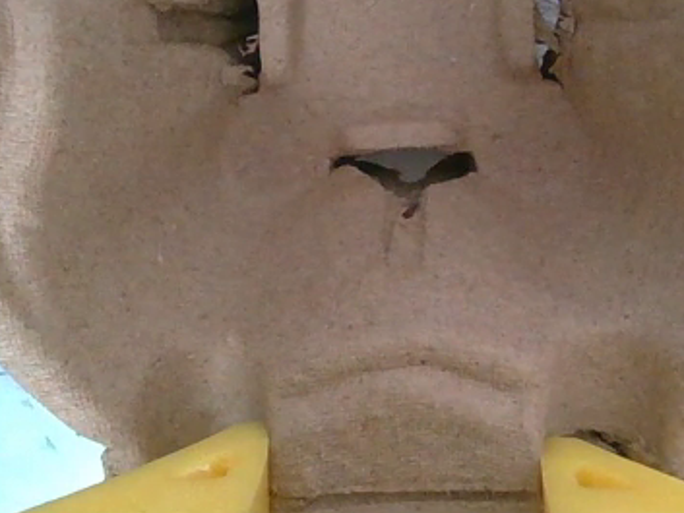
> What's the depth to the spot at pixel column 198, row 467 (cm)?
Its depth is about 8.4 cm.
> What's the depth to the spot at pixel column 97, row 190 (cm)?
Maybe 9.5 cm.
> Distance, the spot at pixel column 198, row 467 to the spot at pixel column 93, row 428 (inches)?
My estimate is 0.6 in.
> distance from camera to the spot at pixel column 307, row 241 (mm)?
The spot at pixel column 307, row 241 sits about 106 mm away.
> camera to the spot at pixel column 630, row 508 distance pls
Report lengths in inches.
Maybe 2.8 in.
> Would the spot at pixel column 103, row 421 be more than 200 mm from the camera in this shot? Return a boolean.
false
